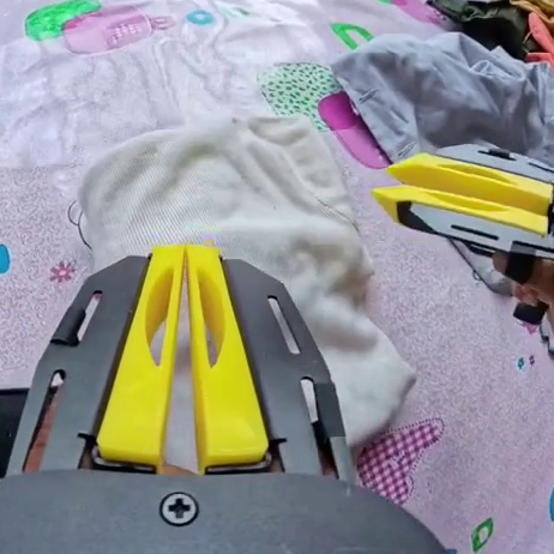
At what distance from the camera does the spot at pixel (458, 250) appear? 43 cm
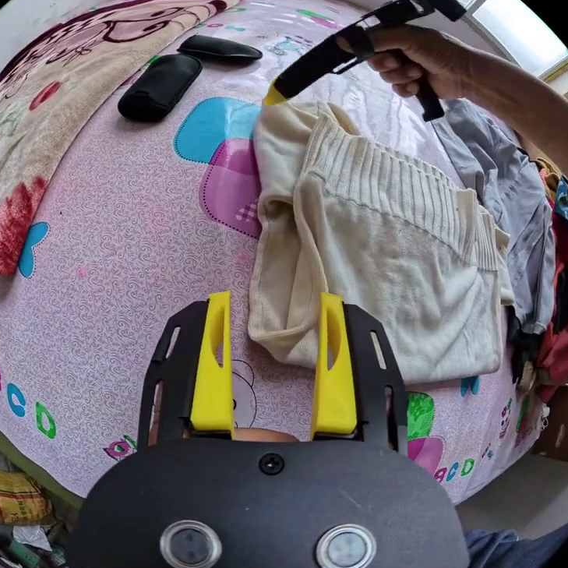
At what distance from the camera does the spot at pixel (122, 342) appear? 18 cm
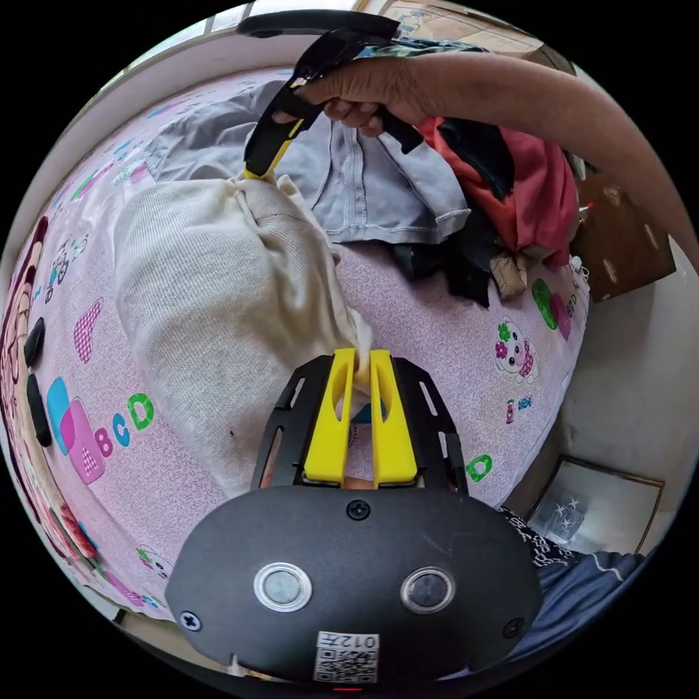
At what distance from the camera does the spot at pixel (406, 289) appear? 27 cm
